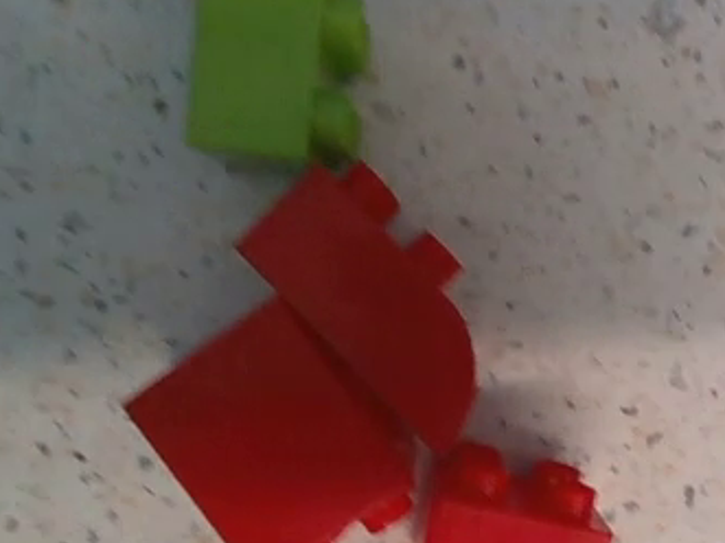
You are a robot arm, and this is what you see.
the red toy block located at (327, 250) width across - 1.0 inches
